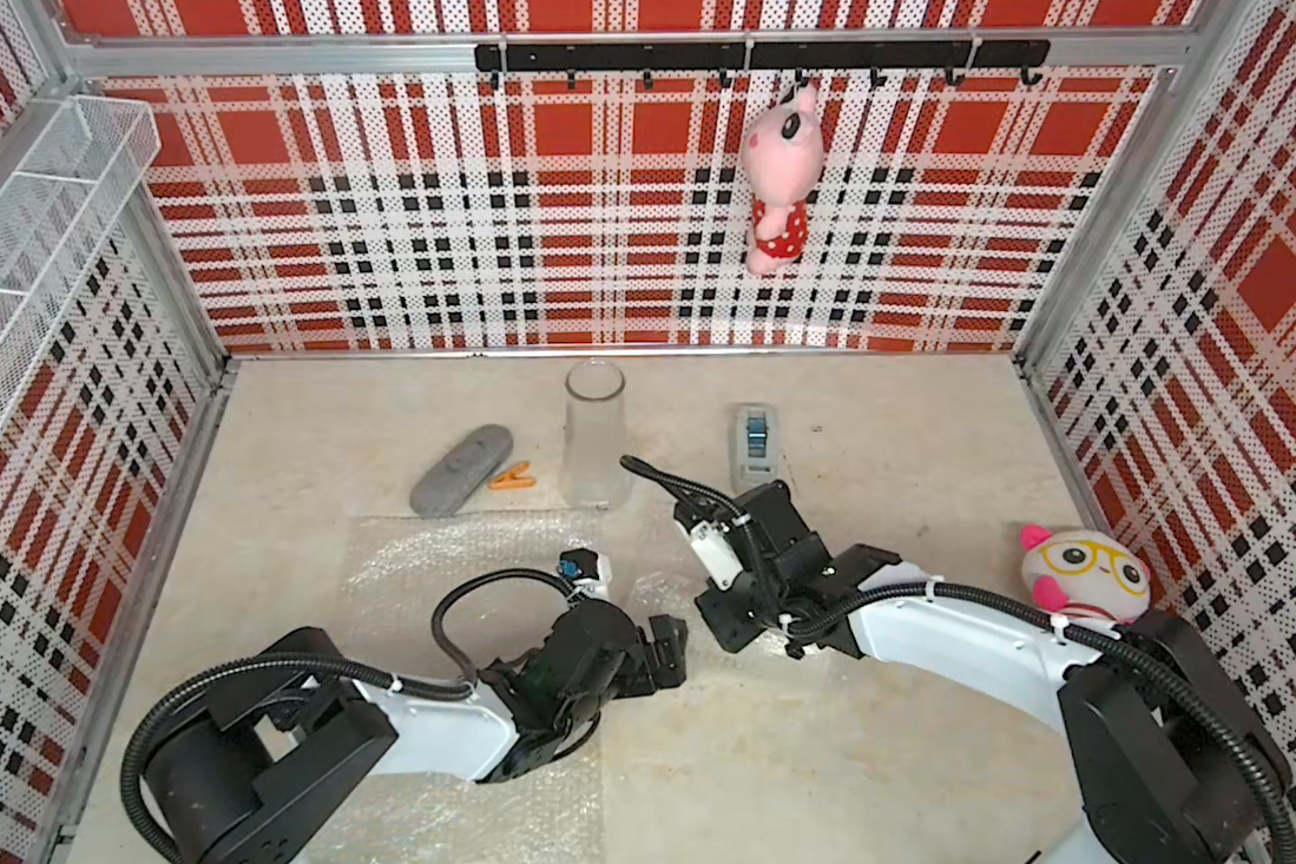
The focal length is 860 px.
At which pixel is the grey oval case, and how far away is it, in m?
(455, 479), 1.061 m
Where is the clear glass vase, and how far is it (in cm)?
(596, 437), 99.5 cm
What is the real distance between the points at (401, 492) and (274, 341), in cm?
35.6
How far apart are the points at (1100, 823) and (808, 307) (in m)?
0.859
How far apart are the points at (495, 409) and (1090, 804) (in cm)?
85.4
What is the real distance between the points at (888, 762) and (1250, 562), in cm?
41.6
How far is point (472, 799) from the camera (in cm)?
84.7
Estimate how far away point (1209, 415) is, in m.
0.931
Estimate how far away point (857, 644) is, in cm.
64.4
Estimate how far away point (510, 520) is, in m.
1.031
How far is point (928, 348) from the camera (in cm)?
126.5
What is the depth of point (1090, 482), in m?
1.148
